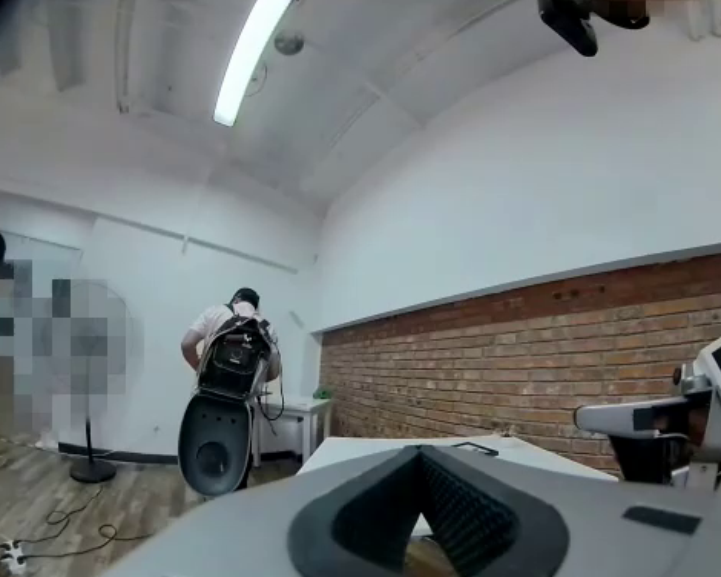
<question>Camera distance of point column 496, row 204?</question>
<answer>Roughly 102.1 cm.</answer>
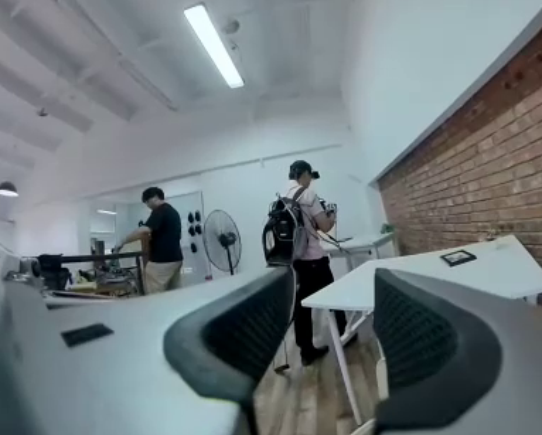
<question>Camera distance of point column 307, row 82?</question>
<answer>Roughly 287.6 cm.</answer>
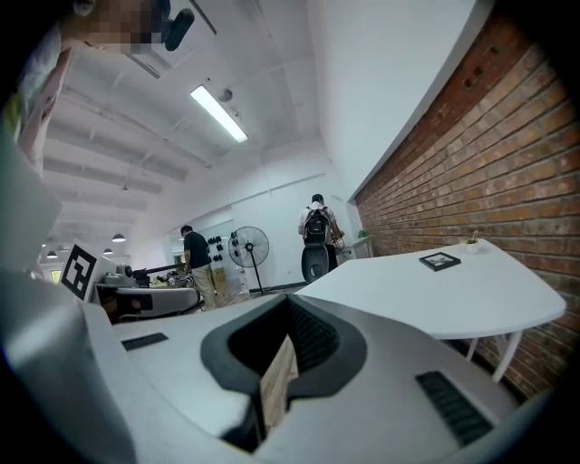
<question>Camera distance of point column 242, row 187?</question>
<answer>Roughly 298.7 cm.</answer>
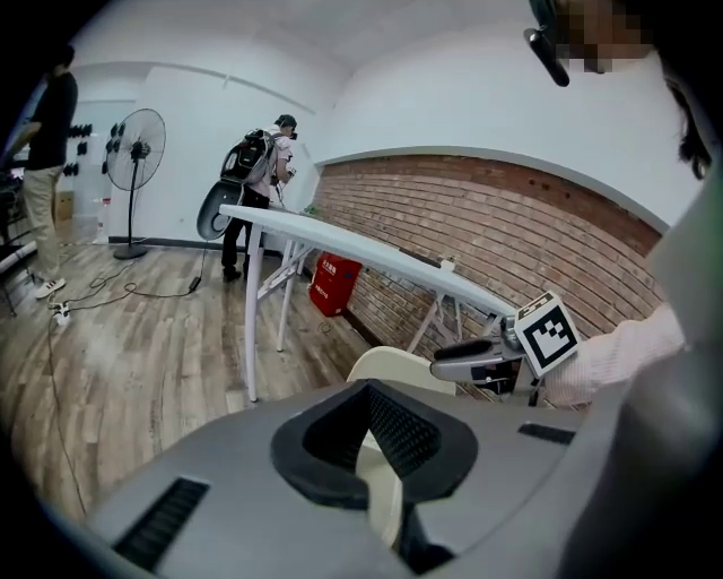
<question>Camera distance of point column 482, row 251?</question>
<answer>Roughly 76.0 cm.</answer>
